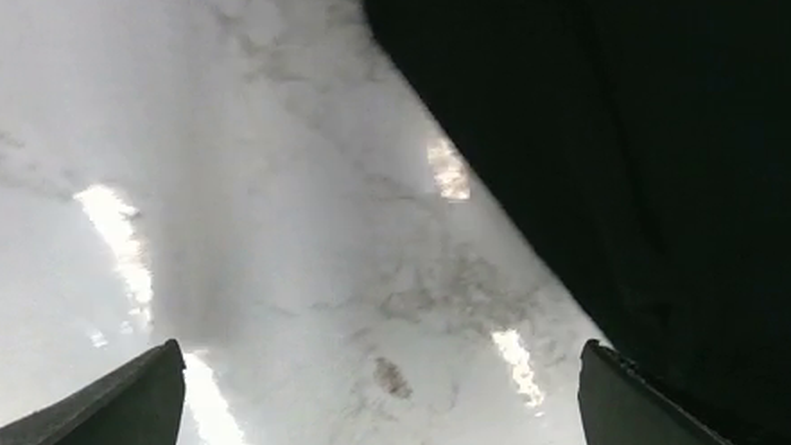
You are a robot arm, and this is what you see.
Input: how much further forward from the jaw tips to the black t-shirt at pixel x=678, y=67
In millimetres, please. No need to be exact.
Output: 41 mm
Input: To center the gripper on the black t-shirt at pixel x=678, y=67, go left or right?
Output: right
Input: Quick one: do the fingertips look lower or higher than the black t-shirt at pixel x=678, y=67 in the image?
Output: lower
